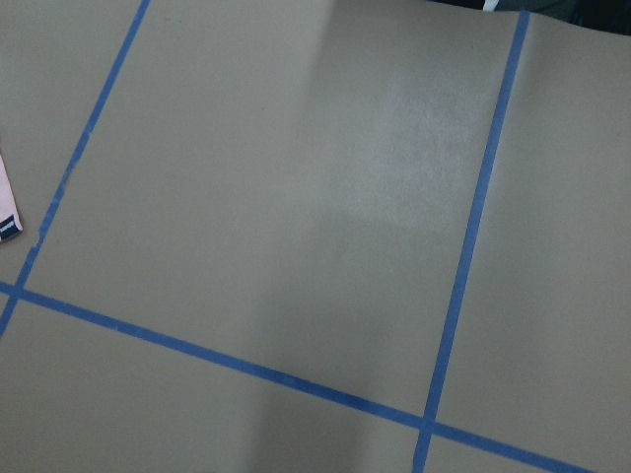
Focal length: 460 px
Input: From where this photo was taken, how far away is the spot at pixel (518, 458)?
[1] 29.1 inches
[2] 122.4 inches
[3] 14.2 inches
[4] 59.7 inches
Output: 3
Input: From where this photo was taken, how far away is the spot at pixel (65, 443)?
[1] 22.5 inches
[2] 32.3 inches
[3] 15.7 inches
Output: 3
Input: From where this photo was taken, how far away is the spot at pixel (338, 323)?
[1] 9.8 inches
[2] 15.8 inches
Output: 2
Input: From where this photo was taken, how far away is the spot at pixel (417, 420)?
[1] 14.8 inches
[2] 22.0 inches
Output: 1
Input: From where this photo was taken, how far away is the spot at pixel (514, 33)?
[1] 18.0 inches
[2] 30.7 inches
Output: 1
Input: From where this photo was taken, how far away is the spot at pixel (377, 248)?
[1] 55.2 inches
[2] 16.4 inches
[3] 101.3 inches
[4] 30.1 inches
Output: 2
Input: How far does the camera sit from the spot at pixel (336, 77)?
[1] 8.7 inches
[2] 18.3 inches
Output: 2
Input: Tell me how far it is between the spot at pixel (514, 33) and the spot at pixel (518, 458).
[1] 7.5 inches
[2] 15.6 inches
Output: 2
